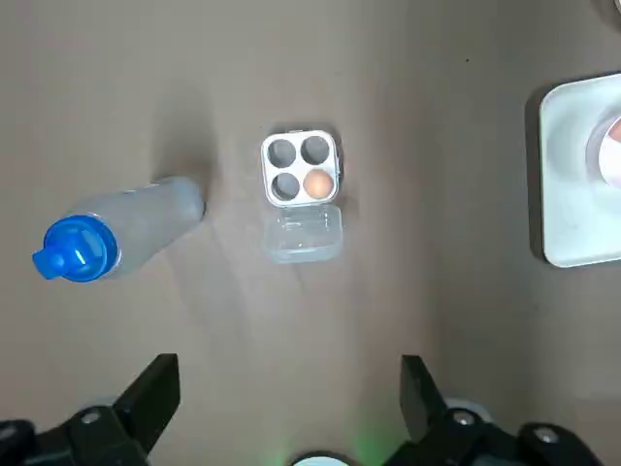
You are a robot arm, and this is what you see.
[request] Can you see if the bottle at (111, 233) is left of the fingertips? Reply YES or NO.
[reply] YES.
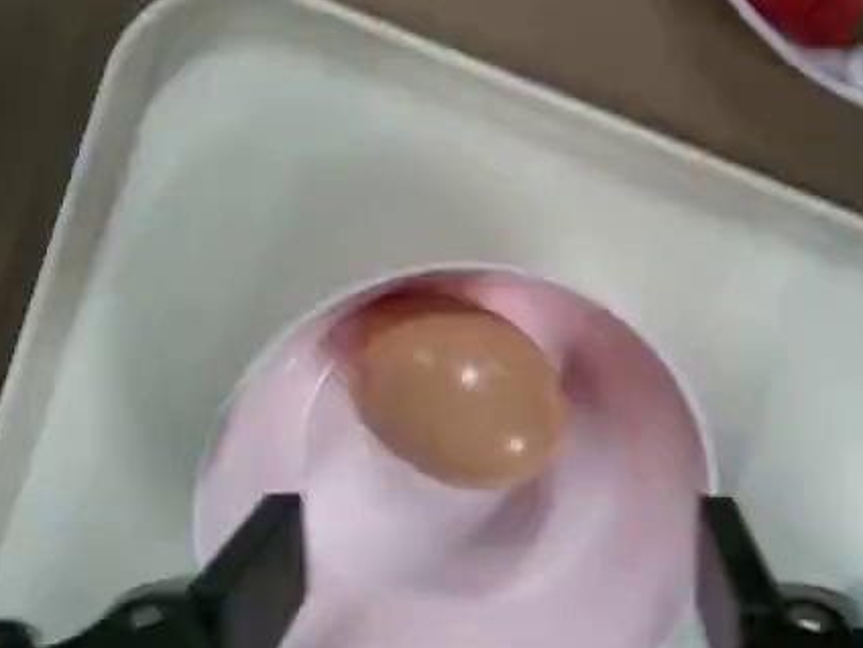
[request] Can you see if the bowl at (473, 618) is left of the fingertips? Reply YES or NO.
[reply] YES.
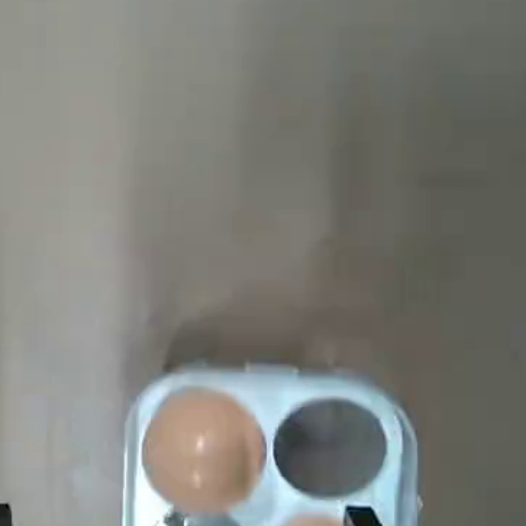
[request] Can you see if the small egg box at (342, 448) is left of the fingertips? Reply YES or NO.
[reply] NO.
